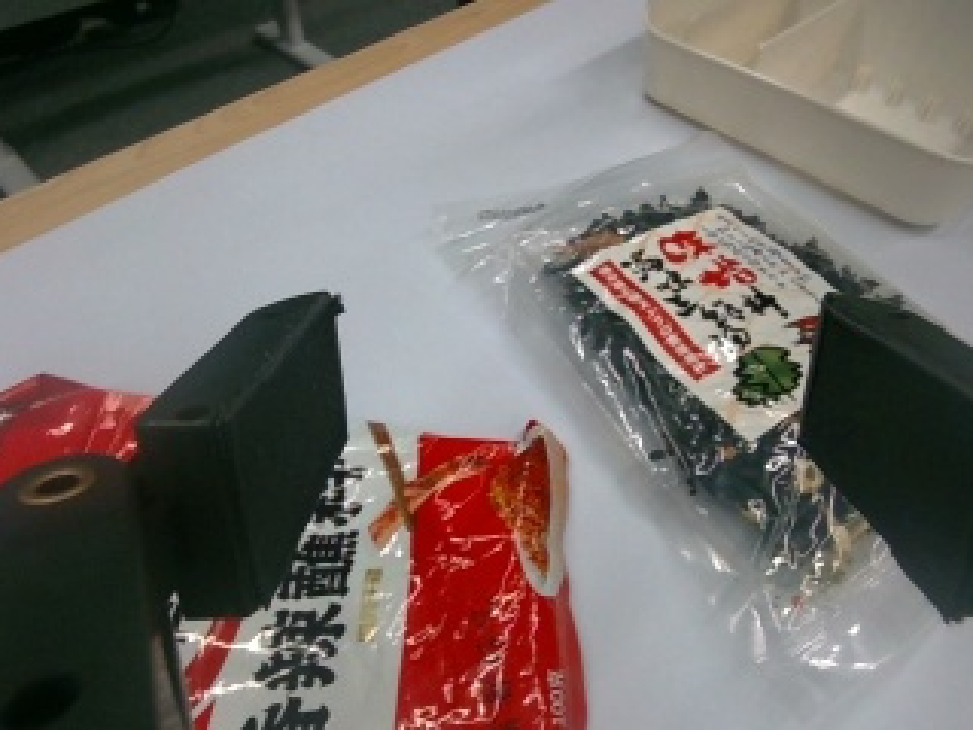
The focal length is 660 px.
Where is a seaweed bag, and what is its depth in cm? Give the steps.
Pixel: (652, 266)
Endpoints: (597, 173), (932, 618)
Size in the image = √((932 − 597)² + (618 − 173)²) = 557 px
Physical size ≈ 26.4 cm
Distance = focal length × physical size / size in the image = 660 × 26.4 / 557 = 31.3 cm
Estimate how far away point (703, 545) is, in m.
0.247
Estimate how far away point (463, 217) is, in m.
0.355
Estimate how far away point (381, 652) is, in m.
0.210
